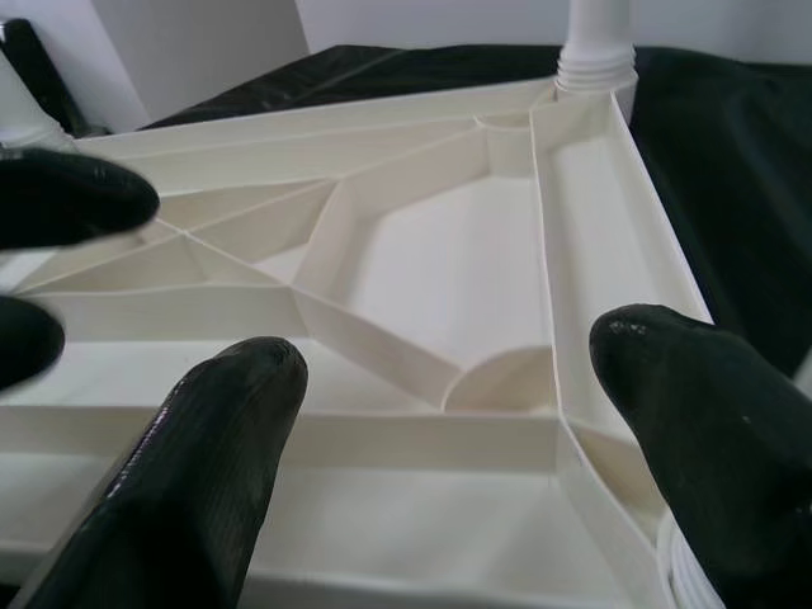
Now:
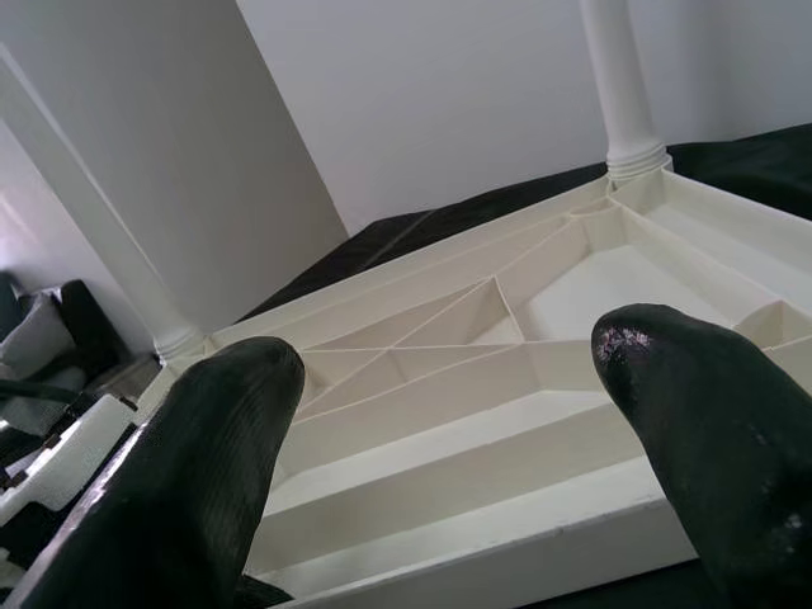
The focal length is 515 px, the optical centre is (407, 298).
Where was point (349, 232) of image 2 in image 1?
[310, 47]
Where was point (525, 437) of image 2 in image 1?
hidden
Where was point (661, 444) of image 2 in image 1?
on the gripper
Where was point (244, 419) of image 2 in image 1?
on the gripper
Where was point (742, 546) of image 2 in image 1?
on the gripper
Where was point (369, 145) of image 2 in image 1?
out of view
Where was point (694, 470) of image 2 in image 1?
on the gripper
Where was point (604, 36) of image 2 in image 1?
out of view
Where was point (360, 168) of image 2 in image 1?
out of view
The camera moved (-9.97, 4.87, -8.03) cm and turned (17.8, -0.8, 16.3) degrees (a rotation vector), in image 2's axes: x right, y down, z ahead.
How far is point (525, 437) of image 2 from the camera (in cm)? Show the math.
Same point in image 1: hidden, so can't triangulate
Estimated depth ≈ 19.9 cm
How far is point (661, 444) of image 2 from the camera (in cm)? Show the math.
Same point in image 1: it moves with the camera, so can't triangulate
Estimated depth ≈ 8.1 cm
